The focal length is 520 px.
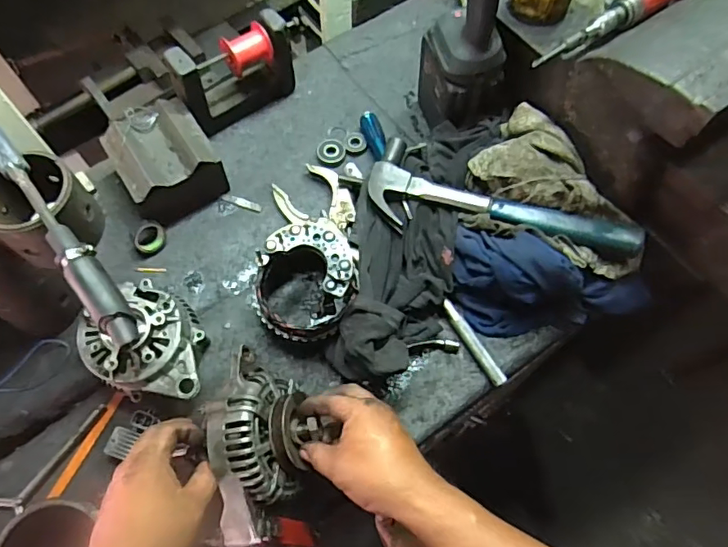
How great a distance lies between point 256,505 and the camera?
1.624 ft

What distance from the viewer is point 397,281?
0.645 meters

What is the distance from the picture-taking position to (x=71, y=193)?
0.479m

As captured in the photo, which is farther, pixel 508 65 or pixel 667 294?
pixel 667 294

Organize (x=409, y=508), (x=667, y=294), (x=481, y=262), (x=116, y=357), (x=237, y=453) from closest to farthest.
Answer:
(x=409, y=508)
(x=237, y=453)
(x=116, y=357)
(x=481, y=262)
(x=667, y=294)

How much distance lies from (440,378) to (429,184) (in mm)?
246

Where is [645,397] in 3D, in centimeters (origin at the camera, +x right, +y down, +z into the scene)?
(71.0, 31.4, 135.5)

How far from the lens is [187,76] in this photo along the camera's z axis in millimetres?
648

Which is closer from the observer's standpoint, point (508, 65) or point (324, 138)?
point (508, 65)

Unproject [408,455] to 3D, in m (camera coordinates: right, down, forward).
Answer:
(0.038, 0.159, 0.458)

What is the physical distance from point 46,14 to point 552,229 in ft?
7.899

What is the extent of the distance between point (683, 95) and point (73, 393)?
731 millimetres

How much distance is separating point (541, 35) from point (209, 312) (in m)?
0.539

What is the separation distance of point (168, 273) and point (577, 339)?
1100mm

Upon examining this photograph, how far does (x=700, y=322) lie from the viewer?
1.297 metres

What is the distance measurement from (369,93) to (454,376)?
0.452 m

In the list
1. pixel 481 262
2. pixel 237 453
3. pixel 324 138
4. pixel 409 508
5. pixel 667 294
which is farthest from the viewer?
pixel 667 294

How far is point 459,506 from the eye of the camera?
1.394 ft

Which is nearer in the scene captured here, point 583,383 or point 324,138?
point 324,138

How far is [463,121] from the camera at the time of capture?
0.700 m

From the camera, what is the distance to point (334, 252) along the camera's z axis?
58.0 cm

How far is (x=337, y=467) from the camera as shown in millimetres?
465

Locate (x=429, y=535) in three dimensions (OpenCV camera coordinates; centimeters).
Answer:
(5.1, 20.8, 41.5)
